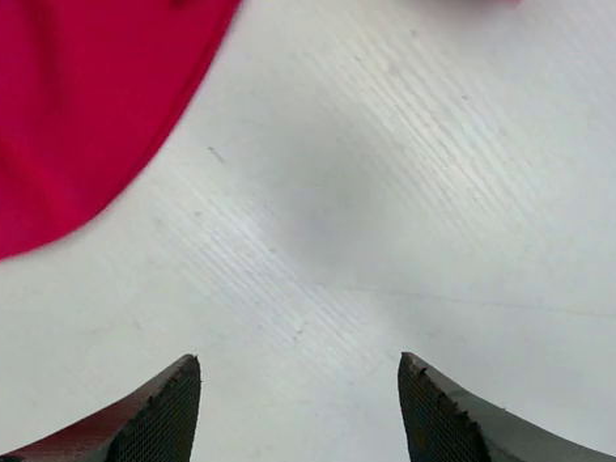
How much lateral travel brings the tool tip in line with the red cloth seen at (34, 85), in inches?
Estimate: 4.6 in left.
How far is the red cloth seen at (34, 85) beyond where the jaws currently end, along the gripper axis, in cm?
Roughly 12.7 cm.
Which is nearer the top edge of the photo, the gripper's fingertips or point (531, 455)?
The gripper's fingertips are closer to the top edge than point (531, 455).
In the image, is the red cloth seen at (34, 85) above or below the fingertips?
The red cloth seen at (34, 85) appears above the fingertips in the image.
